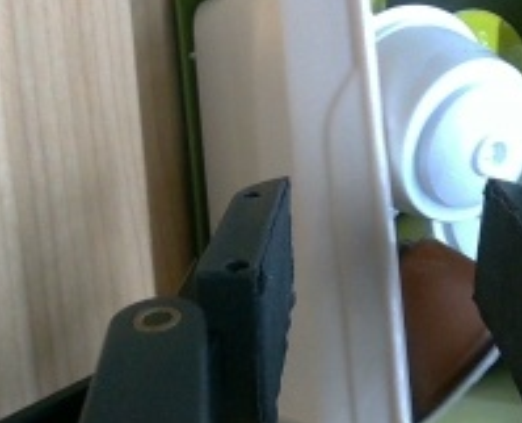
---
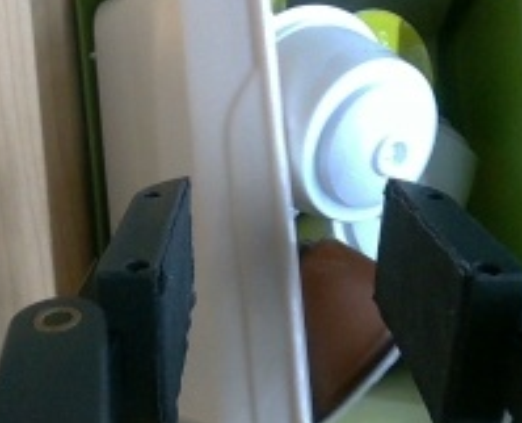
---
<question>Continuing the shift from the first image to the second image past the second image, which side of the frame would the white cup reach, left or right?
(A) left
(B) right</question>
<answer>A</answer>
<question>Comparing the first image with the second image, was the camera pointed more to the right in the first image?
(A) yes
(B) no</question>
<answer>B</answer>
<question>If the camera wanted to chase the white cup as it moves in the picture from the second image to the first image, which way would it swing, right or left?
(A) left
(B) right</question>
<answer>B</answer>
